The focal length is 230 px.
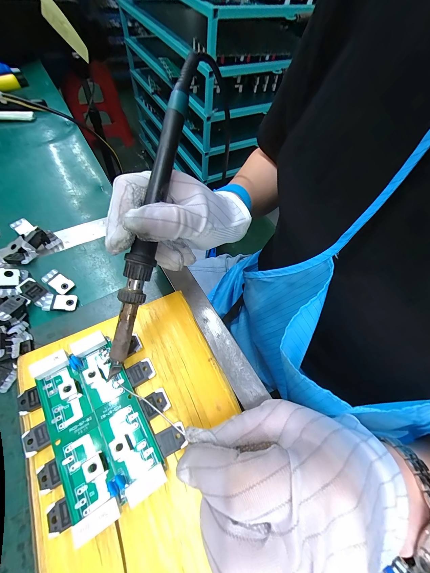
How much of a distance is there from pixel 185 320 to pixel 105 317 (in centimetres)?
8.1

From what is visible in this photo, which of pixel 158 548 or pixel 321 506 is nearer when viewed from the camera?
pixel 321 506

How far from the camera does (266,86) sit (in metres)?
0.909

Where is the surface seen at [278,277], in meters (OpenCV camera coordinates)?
(0.058, -0.008, 0.206)

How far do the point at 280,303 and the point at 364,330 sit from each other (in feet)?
0.235

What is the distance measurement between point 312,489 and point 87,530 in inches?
4.61

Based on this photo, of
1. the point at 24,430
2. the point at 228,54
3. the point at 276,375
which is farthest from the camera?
the point at 228,54

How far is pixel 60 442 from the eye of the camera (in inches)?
5.65

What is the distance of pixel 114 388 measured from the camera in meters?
0.164

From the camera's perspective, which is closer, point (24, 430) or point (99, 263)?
point (24, 430)

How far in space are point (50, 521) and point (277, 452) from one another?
140 mm

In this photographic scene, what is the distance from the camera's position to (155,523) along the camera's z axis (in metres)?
0.137

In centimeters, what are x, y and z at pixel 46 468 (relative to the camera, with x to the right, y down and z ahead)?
(-10.6, 11.5, 14.2)

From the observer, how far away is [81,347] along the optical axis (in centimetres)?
16.8

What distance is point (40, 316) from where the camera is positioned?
0.696 ft

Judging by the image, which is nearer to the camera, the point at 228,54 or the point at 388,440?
the point at 388,440

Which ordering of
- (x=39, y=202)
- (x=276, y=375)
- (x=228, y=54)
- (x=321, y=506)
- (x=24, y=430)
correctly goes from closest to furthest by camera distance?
1. (x=321, y=506)
2. (x=24, y=430)
3. (x=276, y=375)
4. (x=39, y=202)
5. (x=228, y=54)

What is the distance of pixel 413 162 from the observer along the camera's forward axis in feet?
0.400

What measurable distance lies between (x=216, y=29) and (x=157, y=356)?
2.745ft

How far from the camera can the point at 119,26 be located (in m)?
1.650

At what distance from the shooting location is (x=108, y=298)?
22.7 cm

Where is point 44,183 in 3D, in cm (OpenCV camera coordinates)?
(-22.4, -13.5, 29.6)

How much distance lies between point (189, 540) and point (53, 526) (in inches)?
3.11
